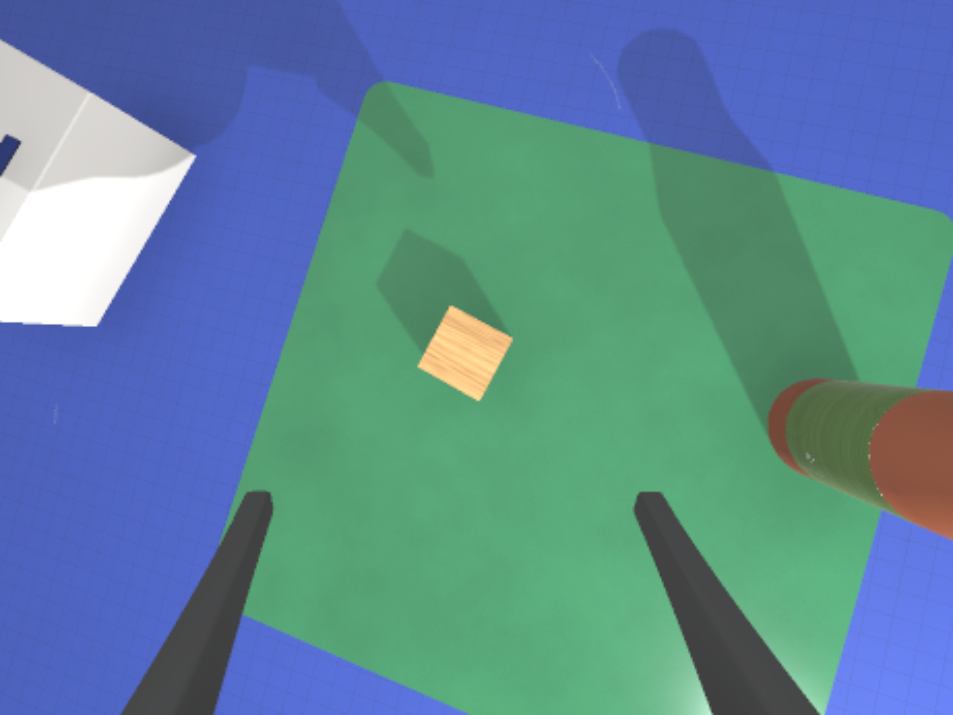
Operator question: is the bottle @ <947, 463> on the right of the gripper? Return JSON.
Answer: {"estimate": true}
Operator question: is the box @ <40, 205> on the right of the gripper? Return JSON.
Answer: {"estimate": false}
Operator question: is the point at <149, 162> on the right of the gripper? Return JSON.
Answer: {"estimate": false}
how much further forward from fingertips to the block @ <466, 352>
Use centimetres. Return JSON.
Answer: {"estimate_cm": 8.4}
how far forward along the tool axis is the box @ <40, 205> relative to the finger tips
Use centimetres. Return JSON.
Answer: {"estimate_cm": 11.6}
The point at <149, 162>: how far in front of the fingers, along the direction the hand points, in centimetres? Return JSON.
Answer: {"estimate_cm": 16.2}
